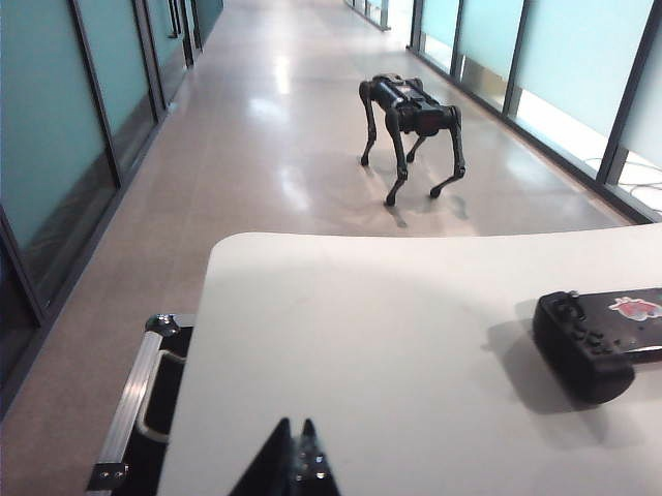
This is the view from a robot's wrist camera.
| the surface at (22, 345) ↔ the surface at (411, 164) distance | 1.90 m |
| depth to the surface at (580, 165) | 2.39 m |
| further back: the surface at (607, 105) or the surface at (22, 345) | The surface at (607, 105) |
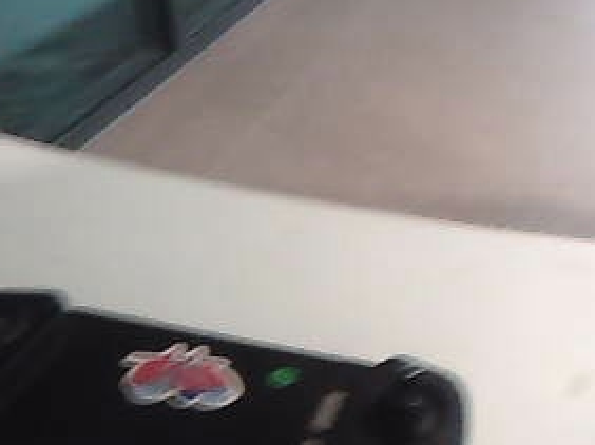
| the surface at (418, 176) ↔ the surface at (174, 121) distance | 0.60 m |
| depth to the surface at (395, 184) | 1.92 m |
| further back: the surface at (110, 26) or the surface at (501, 201) | The surface at (110, 26) |
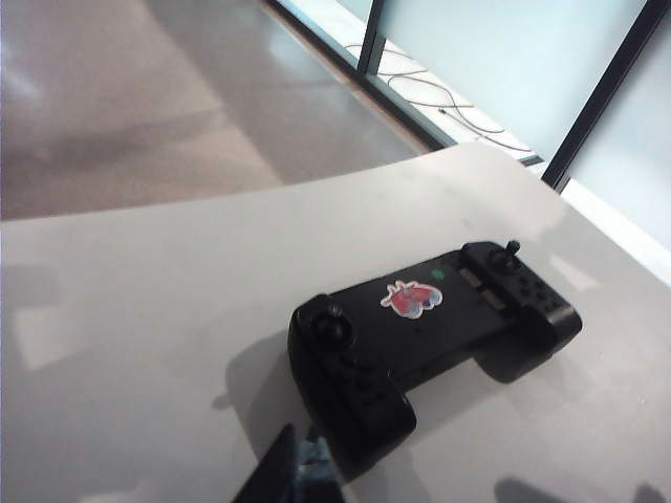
| the surface at (74, 447) ↔ the surface at (314, 63) distance | 2.30 m |
| depth to the surface at (383, 38) | 2.12 m |
| further back: the surface at (289, 372) or the surface at (188, 86) | The surface at (188, 86) |
